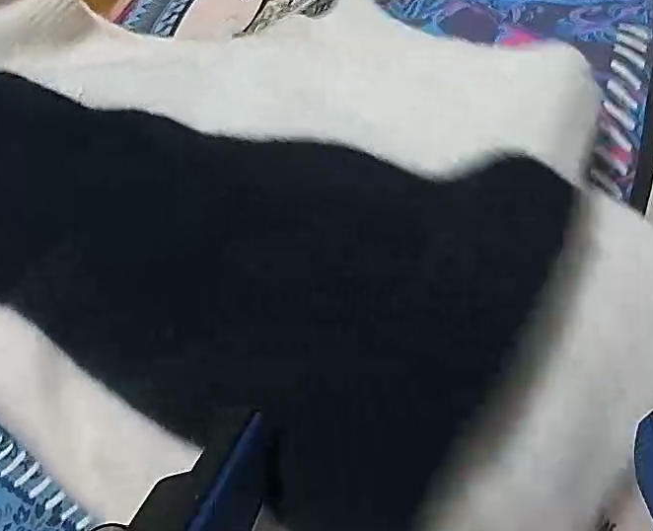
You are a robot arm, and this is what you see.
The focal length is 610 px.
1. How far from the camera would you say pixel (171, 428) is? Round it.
approximately 0.13m
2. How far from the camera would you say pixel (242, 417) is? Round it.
approximately 0.11m
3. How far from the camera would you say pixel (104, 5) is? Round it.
approximately 0.78m
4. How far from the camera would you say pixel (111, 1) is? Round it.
approximately 0.78m
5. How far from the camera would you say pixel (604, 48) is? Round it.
approximately 0.22m
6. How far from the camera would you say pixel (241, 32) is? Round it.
approximately 0.53m
